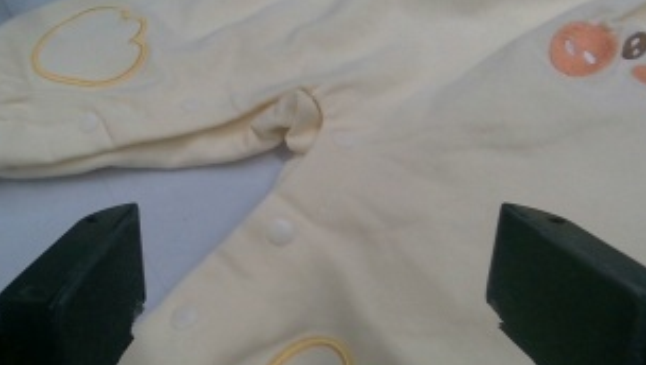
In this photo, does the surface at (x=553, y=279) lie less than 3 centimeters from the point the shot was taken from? No
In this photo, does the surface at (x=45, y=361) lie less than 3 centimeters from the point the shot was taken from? No
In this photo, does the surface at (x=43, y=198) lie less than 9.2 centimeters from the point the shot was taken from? No
